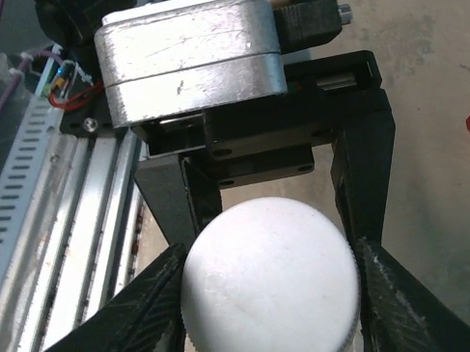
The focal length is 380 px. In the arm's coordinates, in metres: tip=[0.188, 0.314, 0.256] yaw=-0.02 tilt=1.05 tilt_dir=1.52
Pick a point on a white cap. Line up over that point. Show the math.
White cap: pixel (271, 277)
Spot straight below the gripper: (274, 261)
Error right in the image: about -0.001 m
Error up in the image: about -0.007 m
Image right, in the arm's axes = (cos(yaw), sin(yaw)) = (cos(-0.02), sin(-0.02)) = (1.000, -0.020)
Image up, in the arm's axes = (-sin(yaw), cos(yaw)) = (0.020, 1.000)
Move = error right * image right + error up * image up = -0.001 * (1.000, -0.020) + (-0.007) * (0.020, 1.000) = (-0.001, -0.007) m
Target = tip + move = (0.188, 0.314) + (-0.001, -0.007) = (0.187, 0.307) m
Distance to move = sqrt((-0.001)^2 + (-0.007)^2) = 0.007 m
Lined up to begin with (within 0.02 m)? 0.007 < 0.02, so yes
